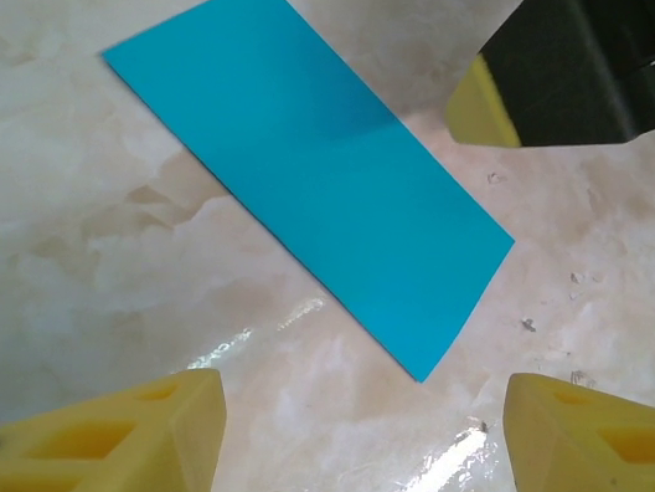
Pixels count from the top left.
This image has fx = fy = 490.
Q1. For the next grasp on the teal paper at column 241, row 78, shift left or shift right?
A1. left

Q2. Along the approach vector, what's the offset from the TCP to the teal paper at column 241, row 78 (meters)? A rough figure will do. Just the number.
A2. 0.16

